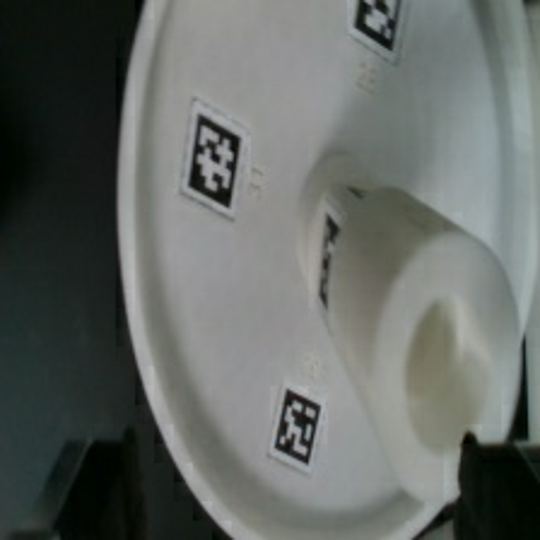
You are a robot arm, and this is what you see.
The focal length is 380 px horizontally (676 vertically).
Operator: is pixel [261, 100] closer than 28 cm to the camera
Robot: Yes.
